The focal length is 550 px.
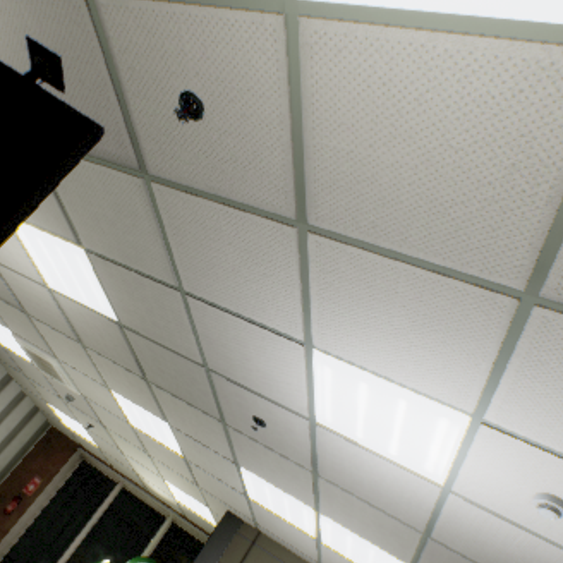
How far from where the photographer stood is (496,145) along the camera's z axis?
77.1 inches

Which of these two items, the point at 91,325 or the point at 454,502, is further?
the point at 91,325

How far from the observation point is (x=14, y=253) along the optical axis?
16.8 ft

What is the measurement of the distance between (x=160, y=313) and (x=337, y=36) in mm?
2808

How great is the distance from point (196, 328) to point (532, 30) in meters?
2.97

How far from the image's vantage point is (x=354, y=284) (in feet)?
9.23

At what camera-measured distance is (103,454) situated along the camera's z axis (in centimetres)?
1070

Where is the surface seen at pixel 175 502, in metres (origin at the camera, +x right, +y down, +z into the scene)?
(-2.02, 4.19, 9.94)

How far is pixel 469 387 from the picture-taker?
2.92m

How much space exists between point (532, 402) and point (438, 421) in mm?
643

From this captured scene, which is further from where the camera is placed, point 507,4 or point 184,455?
point 184,455

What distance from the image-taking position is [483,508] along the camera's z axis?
376 centimetres

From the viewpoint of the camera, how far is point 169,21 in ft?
7.39

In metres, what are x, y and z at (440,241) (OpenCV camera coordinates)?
(0.61, -0.15, 2.36)

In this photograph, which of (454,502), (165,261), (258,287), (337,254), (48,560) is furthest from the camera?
(48,560)

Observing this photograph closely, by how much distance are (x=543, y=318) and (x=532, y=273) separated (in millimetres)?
225

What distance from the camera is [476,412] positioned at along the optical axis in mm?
3067

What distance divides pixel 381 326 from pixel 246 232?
2.82 ft

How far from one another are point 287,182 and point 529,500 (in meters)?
2.37

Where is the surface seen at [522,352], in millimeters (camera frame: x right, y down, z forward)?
(1016, 322, 2562)

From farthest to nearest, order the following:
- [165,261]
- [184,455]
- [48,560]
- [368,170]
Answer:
1. [48,560]
2. [184,455]
3. [165,261]
4. [368,170]

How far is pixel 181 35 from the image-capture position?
7.45ft

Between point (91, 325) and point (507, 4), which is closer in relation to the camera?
point (507, 4)
